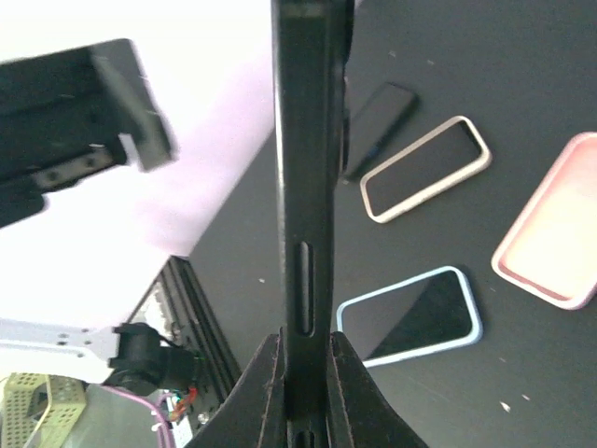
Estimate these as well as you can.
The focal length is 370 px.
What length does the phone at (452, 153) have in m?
0.155 m.
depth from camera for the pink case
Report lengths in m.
0.316 m.
